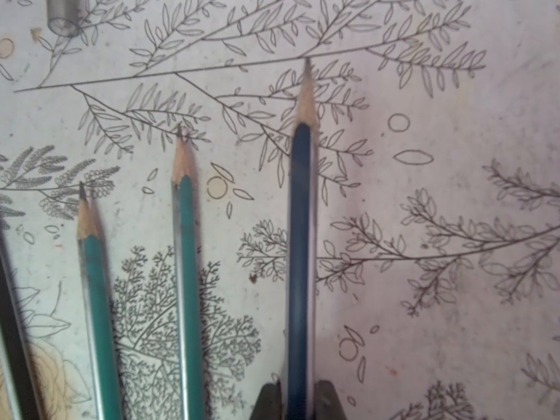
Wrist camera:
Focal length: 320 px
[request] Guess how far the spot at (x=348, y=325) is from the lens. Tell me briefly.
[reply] The spot at (x=348, y=325) sits about 9.7 centimetres away.
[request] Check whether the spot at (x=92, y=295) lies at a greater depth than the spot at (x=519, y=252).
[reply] Yes
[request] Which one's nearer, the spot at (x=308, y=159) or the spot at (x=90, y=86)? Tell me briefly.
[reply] That would be the spot at (x=308, y=159).
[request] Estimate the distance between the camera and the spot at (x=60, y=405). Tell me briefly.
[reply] Close to 11.5 centimetres.
